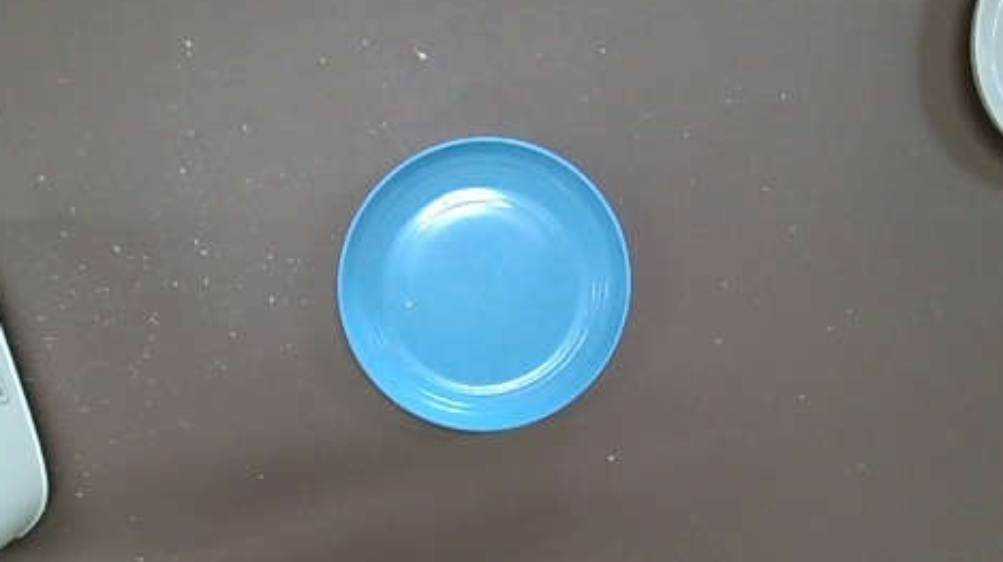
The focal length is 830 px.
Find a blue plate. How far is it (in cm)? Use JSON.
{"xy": [486, 261], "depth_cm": 57.2}
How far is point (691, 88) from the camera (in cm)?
56.5
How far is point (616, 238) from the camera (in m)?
0.56
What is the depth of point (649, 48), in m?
0.56
